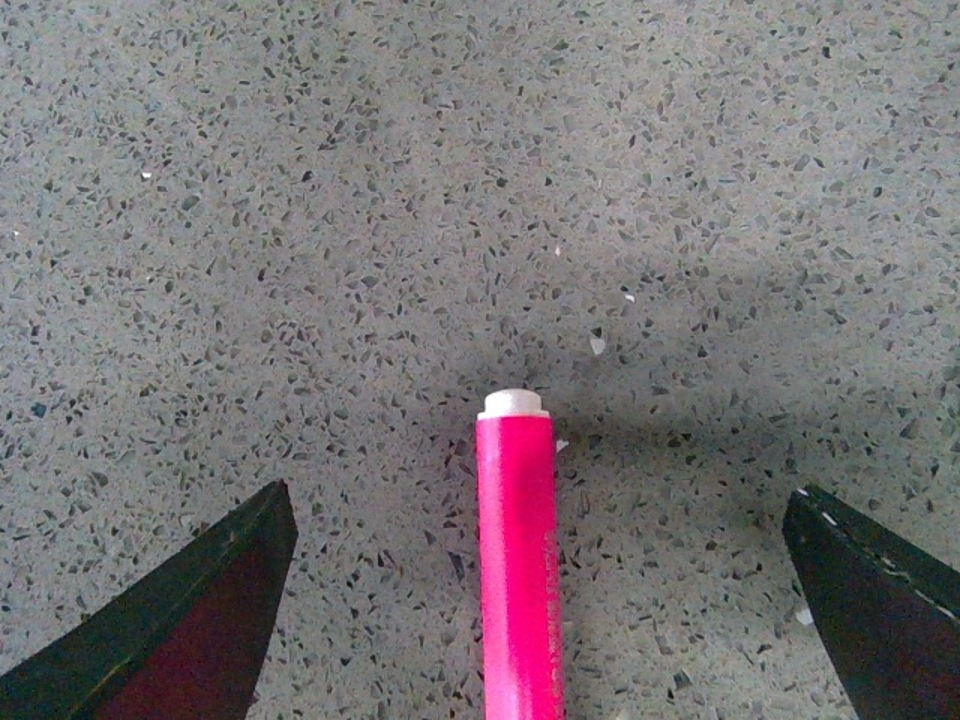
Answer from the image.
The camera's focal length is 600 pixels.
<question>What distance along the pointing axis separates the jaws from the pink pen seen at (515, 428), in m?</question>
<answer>0.019</answer>
